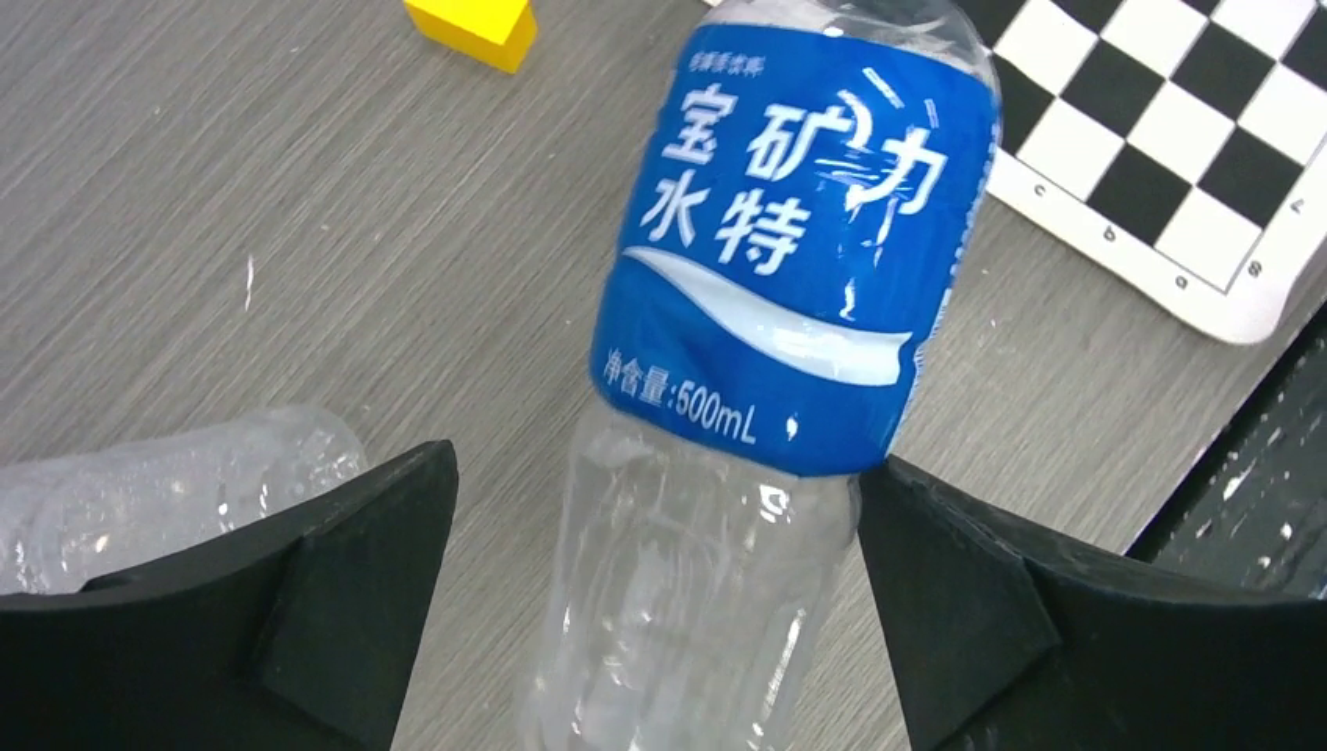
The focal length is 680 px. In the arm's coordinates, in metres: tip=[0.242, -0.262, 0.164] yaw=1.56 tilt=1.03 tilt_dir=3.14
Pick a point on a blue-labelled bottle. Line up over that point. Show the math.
Blue-labelled bottle: pixel (822, 149)
Where the gripper would land: (658, 471)
Gap right in the picture ≈ 0.029 m
Gap up in the picture ≈ 0.046 m
Picture right, in the arm's axes = (cos(yaw), sin(yaw)) = (cos(1.56), sin(1.56)) = (0.011, 1.000)
Picture up, in the arm's axes = (-sin(yaw), cos(yaw)) = (-1.000, 0.011)
Move = gap right × picture right + gap up × picture up = 0.029 × (0.011, 1.000) + 0.046 × (-1.000, 0.011) = (-0.046, 0.030) m
Goal = tip + move = (0.242, -0.262) + (-0.046, 0.030) = (0.196, -0.232) m
Distance to move = √((-0.046)² + 0.030²) = 0.055 m
Already lined up (within 0.02 m)? 0.055 ≥ 0.02, so no
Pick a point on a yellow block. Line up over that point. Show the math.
Yellow block: pixel (471, 38)
Where the gripper would land: (658, 471)
Gap right in the picture ≈ -0.081 m
Gap up in the picture ≈ 0.188 m
Picture right, in the arm's axes = (cos(yaw), sin(yaw)) = (cos(1.56), sin(1.56)) = (0.011, 1.000)
Picture up, in the arm's axes = (-sin(yaw), cos(yaw)) = (-1.000, 0.011)
Move = gap right × picture right + gap up × picture up = -0.081 × (0.011, 1.000) + 0.188 × (-1.000, 0.011) = (-0.189, -0.079) m
Goal = tip + move = (0.242, -0.262) + (-0.189, -0.079) = (0.053, -0.341) m
Distance to move = √((-0.189)² + (-0.079)²) = 0.205 m
Already lined up (within 0.02 m)? 0.205 ≥ 0.02, so no
